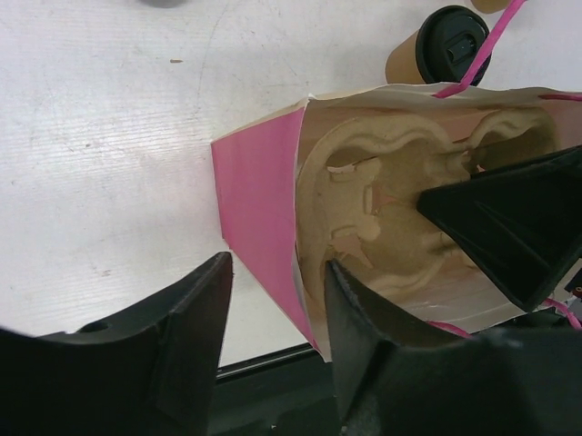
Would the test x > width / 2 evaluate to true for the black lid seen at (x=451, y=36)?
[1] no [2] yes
[2] yes
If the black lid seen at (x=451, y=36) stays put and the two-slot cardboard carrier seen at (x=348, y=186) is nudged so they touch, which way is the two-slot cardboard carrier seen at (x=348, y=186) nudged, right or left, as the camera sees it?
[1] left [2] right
[2] right
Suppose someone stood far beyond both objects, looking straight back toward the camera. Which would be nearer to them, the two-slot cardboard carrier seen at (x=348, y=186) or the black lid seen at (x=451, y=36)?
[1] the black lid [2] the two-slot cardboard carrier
[1] the black lid
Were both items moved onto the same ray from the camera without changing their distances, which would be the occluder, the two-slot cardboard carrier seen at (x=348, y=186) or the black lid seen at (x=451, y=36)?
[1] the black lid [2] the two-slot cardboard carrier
[2] the two-slot cardboard carrier
